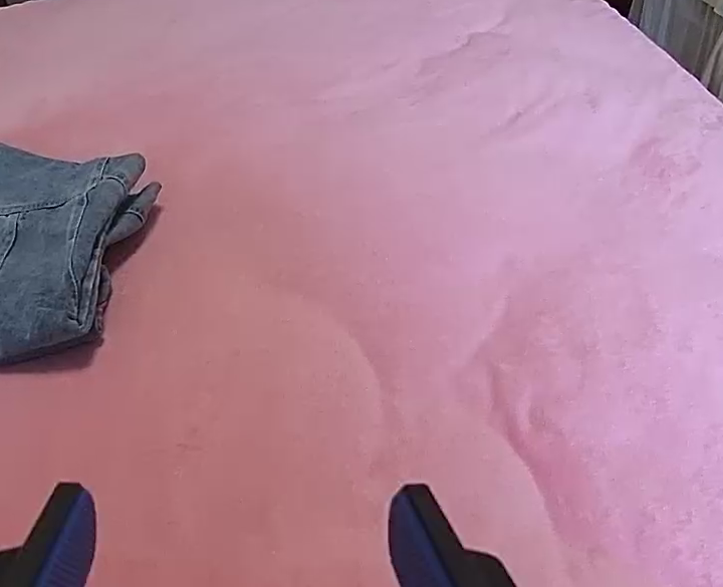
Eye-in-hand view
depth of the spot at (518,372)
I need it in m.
0.436

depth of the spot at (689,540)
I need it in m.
0.342

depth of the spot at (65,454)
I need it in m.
0.375

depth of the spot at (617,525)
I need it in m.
0.348

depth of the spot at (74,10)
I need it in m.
1.208

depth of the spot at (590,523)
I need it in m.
0.348

